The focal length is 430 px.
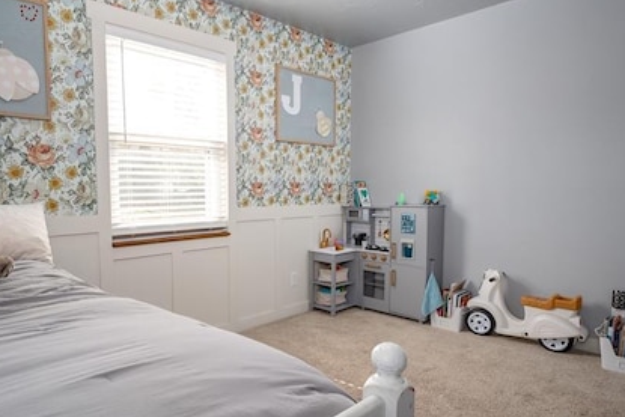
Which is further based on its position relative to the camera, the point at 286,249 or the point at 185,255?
the point at 286,249

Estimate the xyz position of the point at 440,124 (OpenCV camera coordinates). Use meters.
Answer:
(1.06, -0.71, 3.89)

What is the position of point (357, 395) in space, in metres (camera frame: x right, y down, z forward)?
(0.23, 1.00, 2.33)

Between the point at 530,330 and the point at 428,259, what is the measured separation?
33.8 inches

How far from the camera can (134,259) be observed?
2.63m

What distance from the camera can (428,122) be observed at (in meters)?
3.96

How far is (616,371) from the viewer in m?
2.86

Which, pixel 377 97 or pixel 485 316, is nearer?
pixel 485 316

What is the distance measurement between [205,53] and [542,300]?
9.75 feet

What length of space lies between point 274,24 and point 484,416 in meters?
3.12

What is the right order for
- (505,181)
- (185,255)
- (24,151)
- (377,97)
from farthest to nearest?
(377,97)
(505,181)
(185,255)
(24,151)

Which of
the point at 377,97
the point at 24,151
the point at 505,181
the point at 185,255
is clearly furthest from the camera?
the point at 377,97

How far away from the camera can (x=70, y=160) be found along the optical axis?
7.63ft

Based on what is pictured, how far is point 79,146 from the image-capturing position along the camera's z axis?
2.37 meters

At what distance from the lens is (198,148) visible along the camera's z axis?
10.0 ft

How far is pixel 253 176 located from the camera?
11.4ft

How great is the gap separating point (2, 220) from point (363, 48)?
3.54 metres

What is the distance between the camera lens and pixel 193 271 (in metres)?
2.99

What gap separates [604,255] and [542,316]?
1.90ft

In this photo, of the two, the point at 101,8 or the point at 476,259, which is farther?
the point at 476,259

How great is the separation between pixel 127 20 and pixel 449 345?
305 centimetres

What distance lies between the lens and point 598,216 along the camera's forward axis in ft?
10.6

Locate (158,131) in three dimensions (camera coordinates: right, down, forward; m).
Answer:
(-1.03, -0.51, 2.80)
